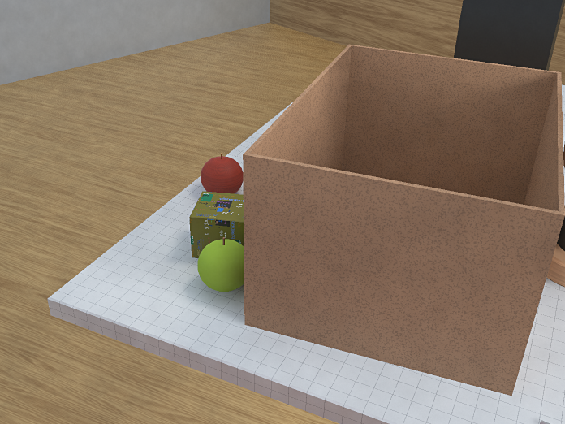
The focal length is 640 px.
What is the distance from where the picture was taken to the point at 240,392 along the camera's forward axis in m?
1.545

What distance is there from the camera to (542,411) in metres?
0.645

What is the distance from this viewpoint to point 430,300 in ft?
2.096

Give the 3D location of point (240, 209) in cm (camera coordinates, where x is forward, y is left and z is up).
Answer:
(84.2, 5.5, 0.4)

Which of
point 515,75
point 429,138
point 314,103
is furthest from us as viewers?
point 429,138

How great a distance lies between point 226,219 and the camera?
820 mm

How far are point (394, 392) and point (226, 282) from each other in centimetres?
23.4

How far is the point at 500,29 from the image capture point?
67.04 inches

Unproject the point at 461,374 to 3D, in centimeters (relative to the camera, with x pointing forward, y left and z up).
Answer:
(67.1, -18.8, -17.0)

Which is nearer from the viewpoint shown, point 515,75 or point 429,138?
point 515,75

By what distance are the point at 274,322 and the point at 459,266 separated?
0.226 m

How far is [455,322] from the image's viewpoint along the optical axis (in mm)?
641

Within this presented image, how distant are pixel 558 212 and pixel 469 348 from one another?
0.177 meters

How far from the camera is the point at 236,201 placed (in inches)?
33.86

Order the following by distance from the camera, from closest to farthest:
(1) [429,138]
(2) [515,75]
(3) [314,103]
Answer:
(3) [314,103]
(2) [515,75]
(1) [429,138]

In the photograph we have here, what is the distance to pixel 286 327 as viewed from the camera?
72.6cm

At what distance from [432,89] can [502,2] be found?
35.16 inches

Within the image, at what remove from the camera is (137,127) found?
111.66 inches

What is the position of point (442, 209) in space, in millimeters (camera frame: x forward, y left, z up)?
(585, -147, 3)

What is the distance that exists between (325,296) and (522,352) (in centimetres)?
20.5

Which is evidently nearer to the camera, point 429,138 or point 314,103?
point 314,103

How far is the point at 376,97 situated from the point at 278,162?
1.317 feet
